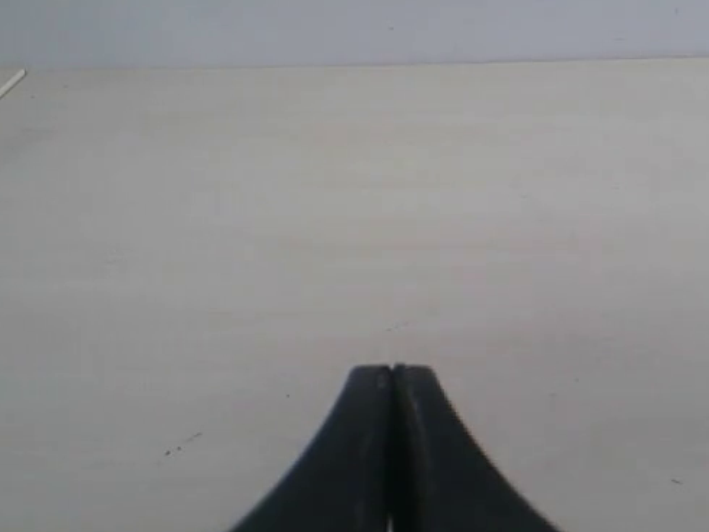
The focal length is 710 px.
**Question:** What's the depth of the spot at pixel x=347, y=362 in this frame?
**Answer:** About 14.5 in.

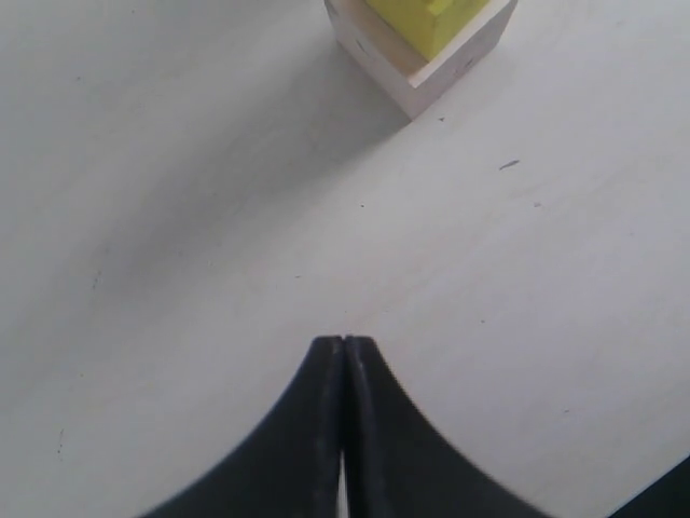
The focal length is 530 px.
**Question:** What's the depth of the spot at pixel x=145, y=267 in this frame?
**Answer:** About 15.3 in.

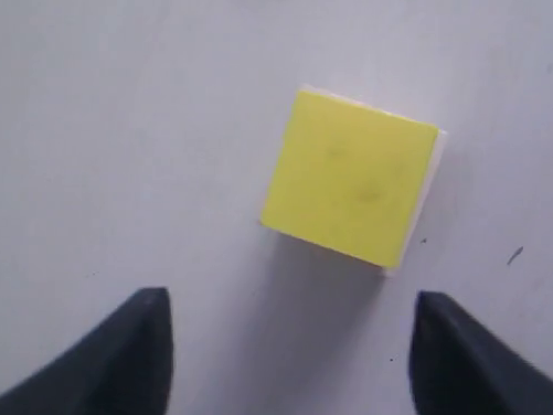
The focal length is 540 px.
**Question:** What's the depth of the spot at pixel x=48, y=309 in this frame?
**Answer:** About 16.4 in.

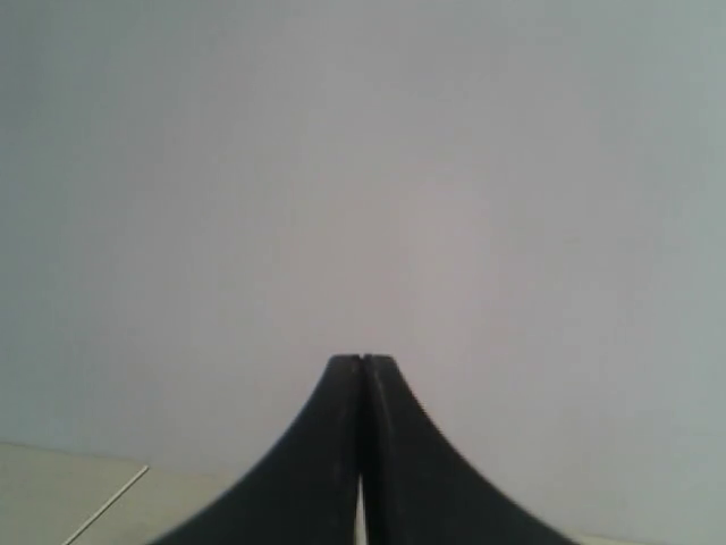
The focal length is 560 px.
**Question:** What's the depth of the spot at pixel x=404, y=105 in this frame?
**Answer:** About 24.1 in.

